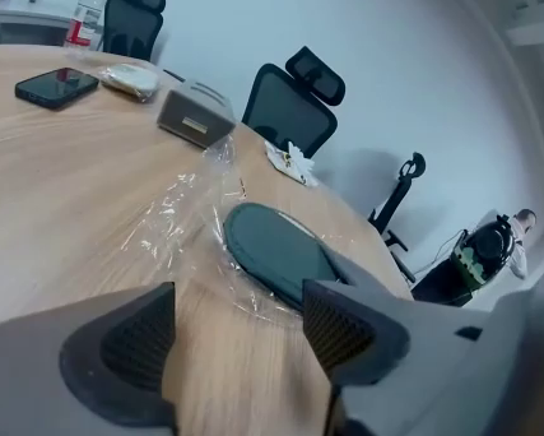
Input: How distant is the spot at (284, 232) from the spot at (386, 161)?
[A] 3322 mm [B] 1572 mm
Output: B
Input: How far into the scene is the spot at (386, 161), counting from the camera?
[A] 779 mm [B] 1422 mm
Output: B
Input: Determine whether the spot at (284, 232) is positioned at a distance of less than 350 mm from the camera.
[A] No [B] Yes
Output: B
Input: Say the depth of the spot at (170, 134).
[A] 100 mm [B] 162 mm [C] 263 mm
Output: C
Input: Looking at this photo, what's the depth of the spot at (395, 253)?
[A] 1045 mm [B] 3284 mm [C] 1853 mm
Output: C
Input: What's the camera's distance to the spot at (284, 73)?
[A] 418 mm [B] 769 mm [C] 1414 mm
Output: B
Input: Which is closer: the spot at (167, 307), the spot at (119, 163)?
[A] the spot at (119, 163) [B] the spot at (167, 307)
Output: B
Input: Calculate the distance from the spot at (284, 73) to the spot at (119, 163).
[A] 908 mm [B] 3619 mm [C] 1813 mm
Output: A
